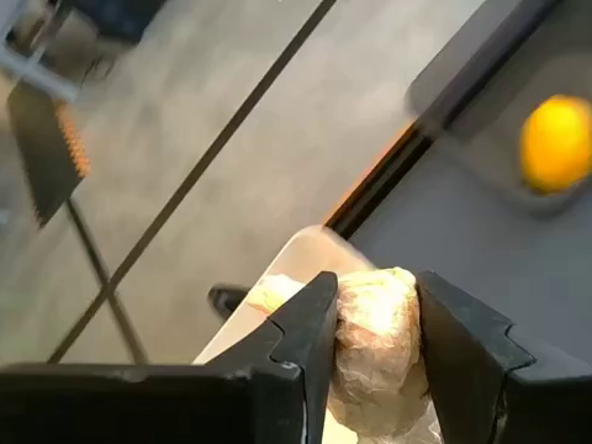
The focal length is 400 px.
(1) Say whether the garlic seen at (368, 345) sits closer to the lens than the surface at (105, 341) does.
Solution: Yes.
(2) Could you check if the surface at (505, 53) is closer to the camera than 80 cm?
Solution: Yes.
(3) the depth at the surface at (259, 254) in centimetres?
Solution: 151.4
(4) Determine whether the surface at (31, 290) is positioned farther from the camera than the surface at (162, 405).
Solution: Yes.
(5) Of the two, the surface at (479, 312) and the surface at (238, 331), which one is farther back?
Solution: surface at (238, 331)
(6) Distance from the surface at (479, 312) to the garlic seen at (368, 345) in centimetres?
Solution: 2.8
